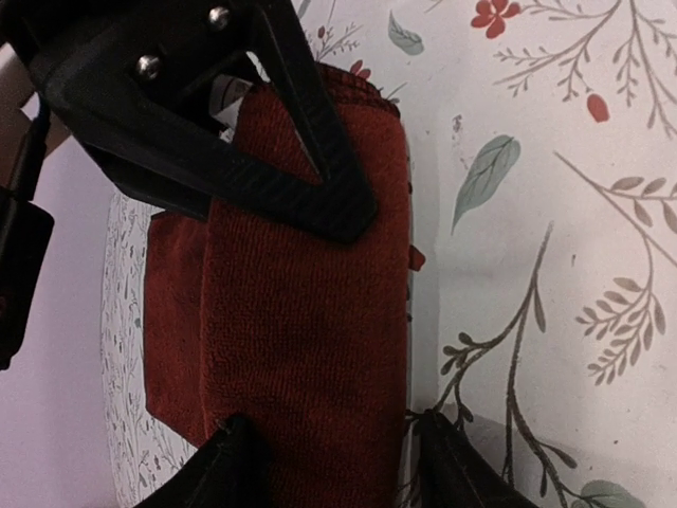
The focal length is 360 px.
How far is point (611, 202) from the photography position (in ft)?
0.224

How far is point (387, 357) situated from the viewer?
94 mm

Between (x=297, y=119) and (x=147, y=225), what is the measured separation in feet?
1.010

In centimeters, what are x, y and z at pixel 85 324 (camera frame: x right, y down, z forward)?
(-42.3, 12.8, 50.0)

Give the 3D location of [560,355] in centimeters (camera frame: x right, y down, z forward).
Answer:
(5.4, 2.6, 7.3)

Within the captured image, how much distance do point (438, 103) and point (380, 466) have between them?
0.113 m

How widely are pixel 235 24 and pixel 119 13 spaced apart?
3.1 cm

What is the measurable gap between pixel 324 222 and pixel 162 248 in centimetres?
19.1

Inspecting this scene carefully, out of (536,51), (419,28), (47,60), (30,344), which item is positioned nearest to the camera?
(47,60)

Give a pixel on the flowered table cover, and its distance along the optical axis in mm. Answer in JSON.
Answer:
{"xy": [550, 264], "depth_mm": 78}

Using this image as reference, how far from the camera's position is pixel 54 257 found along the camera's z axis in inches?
18.84

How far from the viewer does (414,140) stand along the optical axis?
113 millimetres

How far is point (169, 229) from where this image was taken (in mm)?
228

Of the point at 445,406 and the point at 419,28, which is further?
the point at 419,28

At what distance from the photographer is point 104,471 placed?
1.504 ft

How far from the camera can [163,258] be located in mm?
230

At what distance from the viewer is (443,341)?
97 mm

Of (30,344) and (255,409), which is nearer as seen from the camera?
(255,409)
